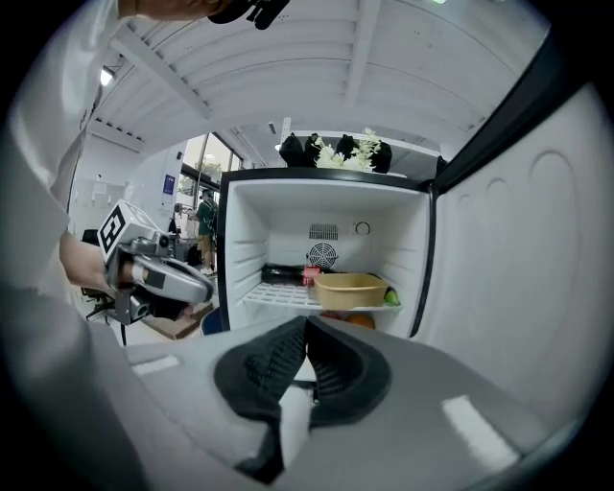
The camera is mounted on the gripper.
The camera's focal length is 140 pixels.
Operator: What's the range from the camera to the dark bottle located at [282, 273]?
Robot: Roughly 384 mm.
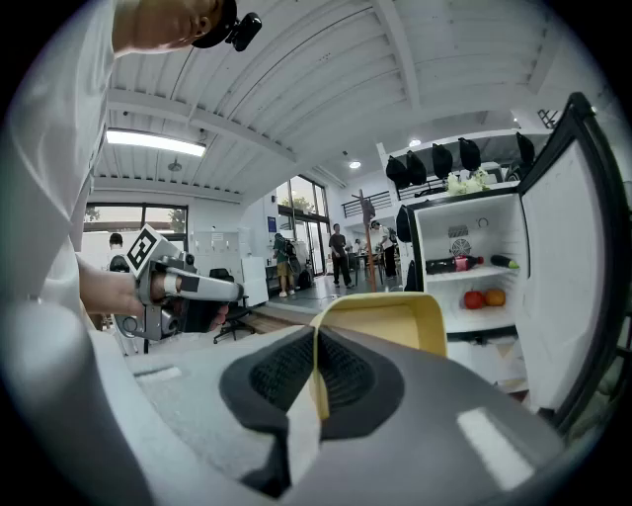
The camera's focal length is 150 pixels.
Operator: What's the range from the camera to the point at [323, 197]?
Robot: Roughly 6334 mm.
